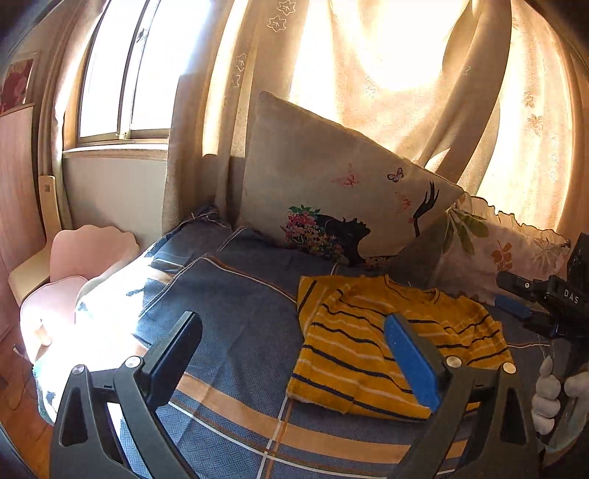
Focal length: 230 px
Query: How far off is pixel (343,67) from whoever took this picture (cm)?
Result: The camera is 36.5 cm from pixel (343,67).
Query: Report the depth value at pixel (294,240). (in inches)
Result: 17.4 in.
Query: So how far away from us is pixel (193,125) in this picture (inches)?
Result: About 15.7 in.
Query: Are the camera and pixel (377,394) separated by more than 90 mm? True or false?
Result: true
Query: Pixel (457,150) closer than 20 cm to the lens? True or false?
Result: false
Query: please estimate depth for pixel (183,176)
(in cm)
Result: It's roughly 43.7 cm from the lens.
